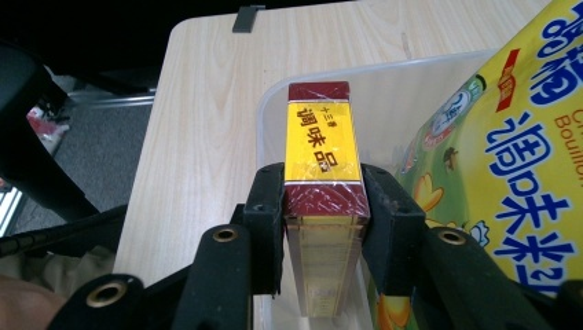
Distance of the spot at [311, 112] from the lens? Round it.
The spot at [311, 112] sits about 4 in away.
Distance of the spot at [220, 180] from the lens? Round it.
The spot at [220, 180] sits about 9 in away.
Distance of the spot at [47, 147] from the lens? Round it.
The spot at [47, 147] sits about 42 in away.
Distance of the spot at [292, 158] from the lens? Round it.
The spot at [292, 158] sits about 3 in away.
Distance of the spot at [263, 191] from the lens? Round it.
The spot at [263, 191] sits about 3 in away.
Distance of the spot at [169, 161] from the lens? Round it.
The spot at [169, 161] sits about 10 in away.
